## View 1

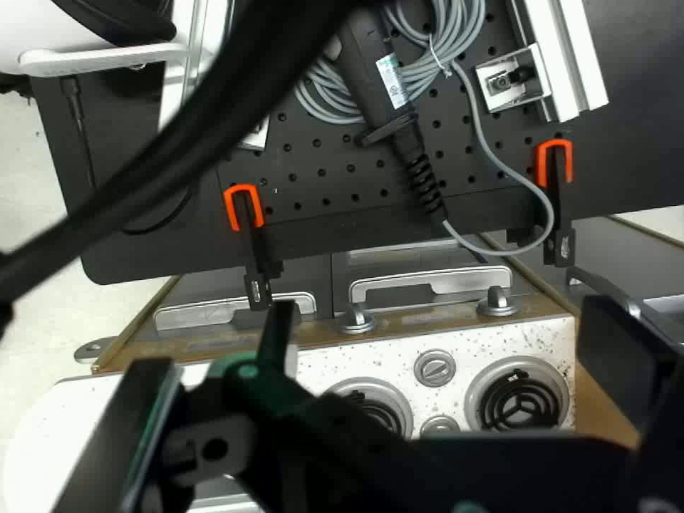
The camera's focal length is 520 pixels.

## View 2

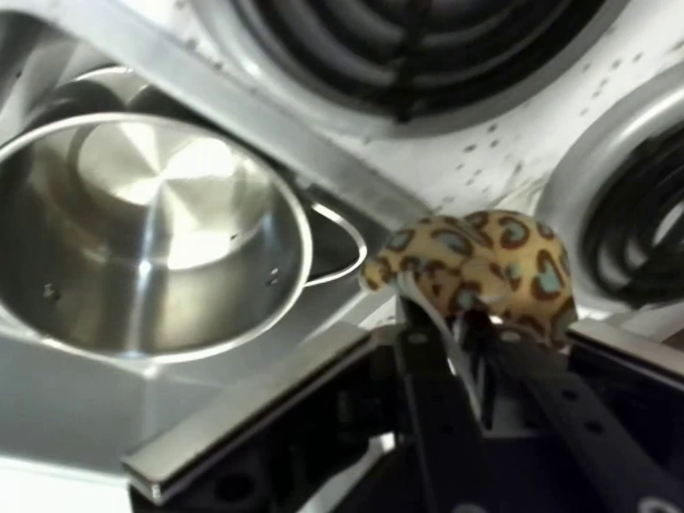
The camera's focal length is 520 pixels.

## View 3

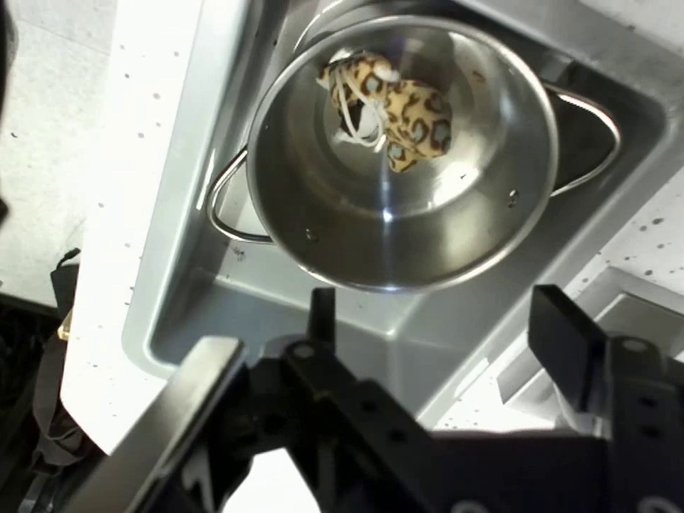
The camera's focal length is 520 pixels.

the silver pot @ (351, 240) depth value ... 28 cm
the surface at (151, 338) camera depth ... 28 cm
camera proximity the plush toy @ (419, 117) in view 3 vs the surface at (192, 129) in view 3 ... the surface at (192, 129) in view 3
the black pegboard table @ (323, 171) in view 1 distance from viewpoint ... 46 cm
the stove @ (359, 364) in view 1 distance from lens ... 68 cm
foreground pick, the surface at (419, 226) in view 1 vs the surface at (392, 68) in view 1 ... the surface at (392, 68) in view 1
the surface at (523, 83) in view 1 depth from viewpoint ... 42 cm
